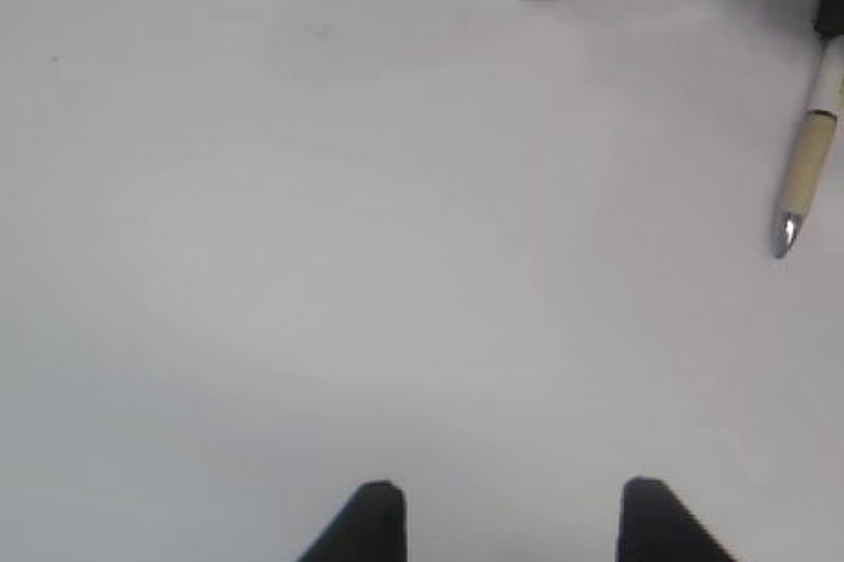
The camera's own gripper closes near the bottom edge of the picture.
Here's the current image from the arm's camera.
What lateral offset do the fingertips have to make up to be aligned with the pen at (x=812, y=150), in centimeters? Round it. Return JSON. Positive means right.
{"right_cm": 11}
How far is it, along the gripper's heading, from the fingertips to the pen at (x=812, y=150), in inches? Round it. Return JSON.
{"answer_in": 9}
